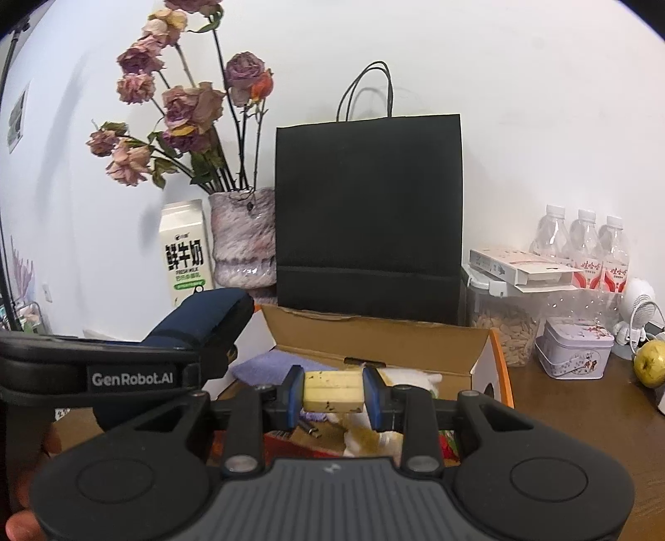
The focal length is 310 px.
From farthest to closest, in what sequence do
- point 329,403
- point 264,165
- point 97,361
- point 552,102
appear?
point 264,165, point 552,102, point 329,403, point 97,361

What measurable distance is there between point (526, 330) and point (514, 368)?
2.25 inches

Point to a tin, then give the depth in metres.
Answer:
[573, 354], 0.314 metres

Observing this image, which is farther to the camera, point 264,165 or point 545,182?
point 264,165

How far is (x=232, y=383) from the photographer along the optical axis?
0.365 metres

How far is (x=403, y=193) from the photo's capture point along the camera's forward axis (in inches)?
13.69

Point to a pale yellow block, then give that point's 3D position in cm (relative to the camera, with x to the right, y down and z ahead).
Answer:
[332, 391], at (-0.1, 4.0, 13.0)

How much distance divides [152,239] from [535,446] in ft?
2.571

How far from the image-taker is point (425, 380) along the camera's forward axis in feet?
0.967

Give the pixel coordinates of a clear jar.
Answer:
(503, 328)

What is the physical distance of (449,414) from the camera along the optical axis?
8.8cm

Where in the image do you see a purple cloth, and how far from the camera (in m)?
(266, 368), 0.379 m

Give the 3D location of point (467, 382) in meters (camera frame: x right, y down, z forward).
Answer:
(0.167, 0.103, 0.352)

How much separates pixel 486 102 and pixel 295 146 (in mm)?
304

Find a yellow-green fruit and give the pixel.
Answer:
(653, 362)

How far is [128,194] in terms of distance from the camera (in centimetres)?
62.7

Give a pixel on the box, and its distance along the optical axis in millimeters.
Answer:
(374, 341), 399 millimeters

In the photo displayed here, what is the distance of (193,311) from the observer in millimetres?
197

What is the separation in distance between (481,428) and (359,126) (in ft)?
1.226

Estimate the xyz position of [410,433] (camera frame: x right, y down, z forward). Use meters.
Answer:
(0.019, 0.032, 0.069)

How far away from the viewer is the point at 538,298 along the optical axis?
1.089 ft

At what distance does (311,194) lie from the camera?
0.391 m

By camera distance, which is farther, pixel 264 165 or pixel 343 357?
pixel 264 165
